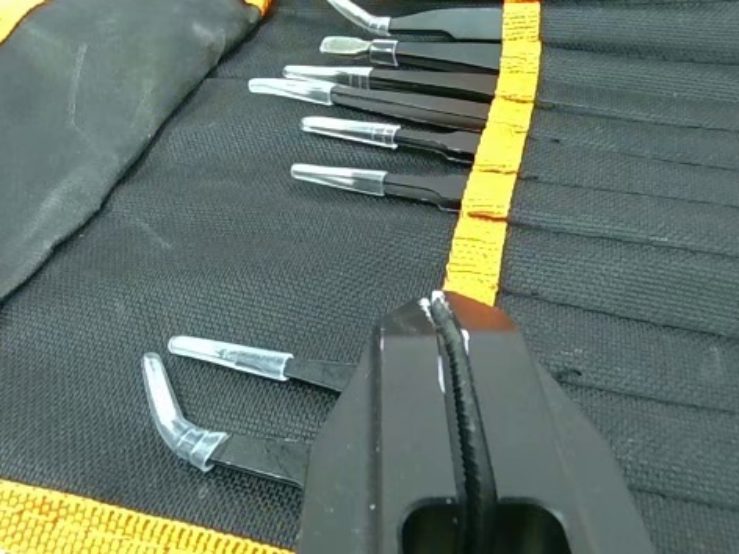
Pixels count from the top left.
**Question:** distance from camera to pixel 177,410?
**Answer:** Around 10.5 centimetres

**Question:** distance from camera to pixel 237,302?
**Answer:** Around 12.2 centimetres

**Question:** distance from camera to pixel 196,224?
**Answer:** Around 13.8 centimetres

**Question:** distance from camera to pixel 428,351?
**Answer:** Around 7.6 centimetres

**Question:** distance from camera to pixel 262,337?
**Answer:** Around 11.7 centimetres

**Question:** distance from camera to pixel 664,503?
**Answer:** Around 8.9 centimetres

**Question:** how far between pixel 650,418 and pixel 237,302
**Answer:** Around 7.6 centimetres

